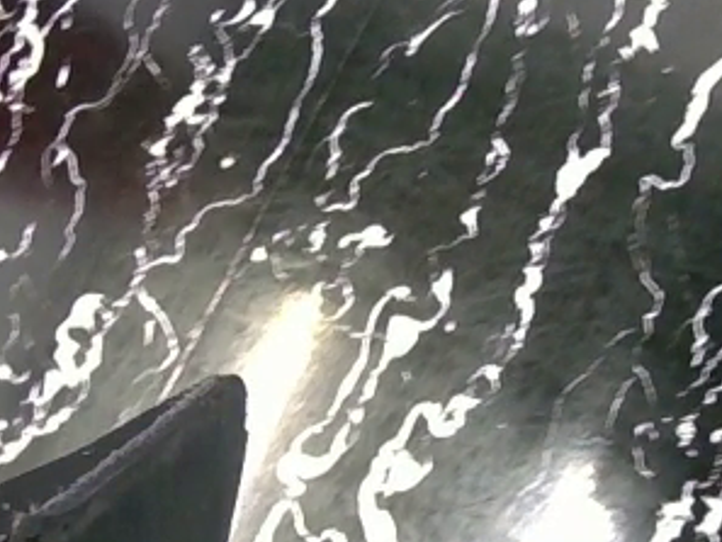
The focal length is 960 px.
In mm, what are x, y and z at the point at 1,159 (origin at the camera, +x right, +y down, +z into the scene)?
(-179, -57, 514)

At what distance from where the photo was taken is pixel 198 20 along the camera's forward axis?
1.616ft

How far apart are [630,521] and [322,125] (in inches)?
9.15

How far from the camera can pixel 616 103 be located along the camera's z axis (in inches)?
16.72

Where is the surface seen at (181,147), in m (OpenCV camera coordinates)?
(-0.086, -0.061, 0.485)

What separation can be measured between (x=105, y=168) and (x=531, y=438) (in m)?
0.248

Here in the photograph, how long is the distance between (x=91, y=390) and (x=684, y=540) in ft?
0.937

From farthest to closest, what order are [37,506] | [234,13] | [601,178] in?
1. [234,13]
2. [601,178]
3. [37,506]

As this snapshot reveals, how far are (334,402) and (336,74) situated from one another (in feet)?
0.514

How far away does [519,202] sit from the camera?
0.432m

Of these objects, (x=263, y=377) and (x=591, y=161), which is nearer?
(x=591, y=161)

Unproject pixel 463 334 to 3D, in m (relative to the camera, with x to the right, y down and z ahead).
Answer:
(0.047, 0.029, 0.431)

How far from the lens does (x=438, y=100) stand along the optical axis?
17.71 inches

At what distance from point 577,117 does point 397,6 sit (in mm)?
105

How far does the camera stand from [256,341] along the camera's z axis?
460 mm

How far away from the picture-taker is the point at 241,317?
464 millimetres

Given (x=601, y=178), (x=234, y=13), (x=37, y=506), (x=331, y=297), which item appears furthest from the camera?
(x=234, y=13)

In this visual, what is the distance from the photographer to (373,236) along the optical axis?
0.450m

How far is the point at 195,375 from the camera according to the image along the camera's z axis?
46.6 cm

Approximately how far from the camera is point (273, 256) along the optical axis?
463 millimetres

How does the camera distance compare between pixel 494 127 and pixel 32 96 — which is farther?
pixel 32 96

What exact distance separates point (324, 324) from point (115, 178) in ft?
0.432

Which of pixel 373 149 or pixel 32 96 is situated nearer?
pixel 373 149
